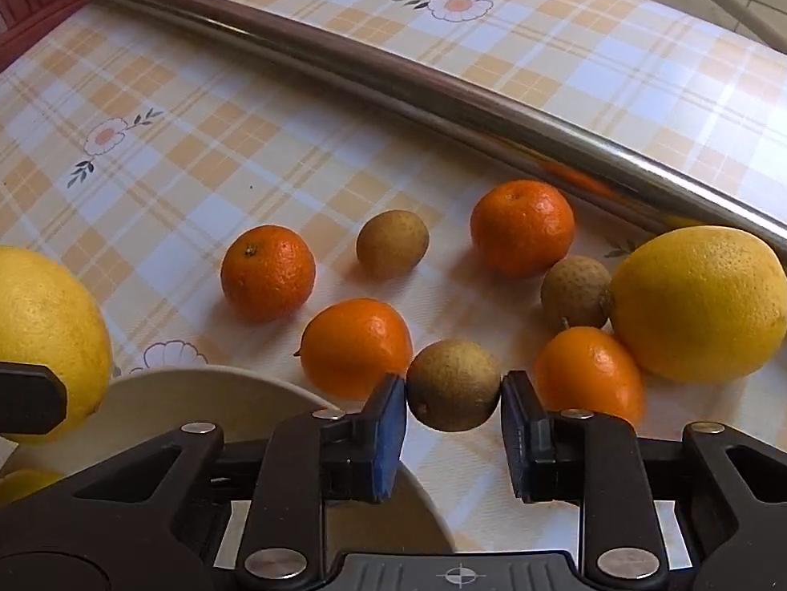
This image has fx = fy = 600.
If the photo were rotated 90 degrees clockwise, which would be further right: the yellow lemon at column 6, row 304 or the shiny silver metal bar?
The shiny silver metal bar.
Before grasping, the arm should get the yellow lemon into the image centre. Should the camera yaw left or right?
Left.
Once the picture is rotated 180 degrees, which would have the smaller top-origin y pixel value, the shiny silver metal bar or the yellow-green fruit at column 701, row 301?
The yellow-green fruit.
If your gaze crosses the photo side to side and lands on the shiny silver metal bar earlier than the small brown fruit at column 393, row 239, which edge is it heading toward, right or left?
Left.
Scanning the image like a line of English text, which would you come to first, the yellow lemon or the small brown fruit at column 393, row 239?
The yellow lemon.
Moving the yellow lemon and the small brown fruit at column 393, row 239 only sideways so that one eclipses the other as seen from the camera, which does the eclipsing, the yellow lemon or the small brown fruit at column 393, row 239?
The yellow lemon.
